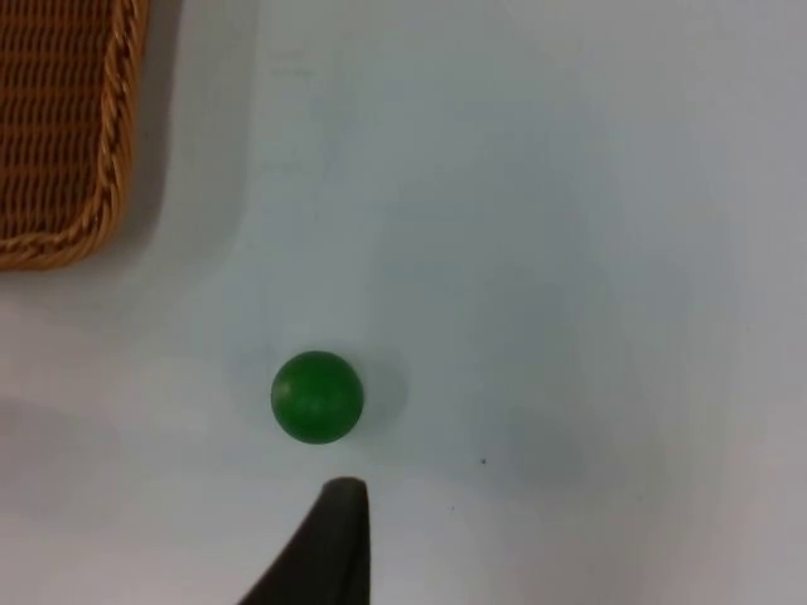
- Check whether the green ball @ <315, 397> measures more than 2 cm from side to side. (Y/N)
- Y
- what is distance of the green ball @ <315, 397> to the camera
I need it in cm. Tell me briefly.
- From the viewpoint of this photo, the green ball @ <315, 397> is 35 cm away.
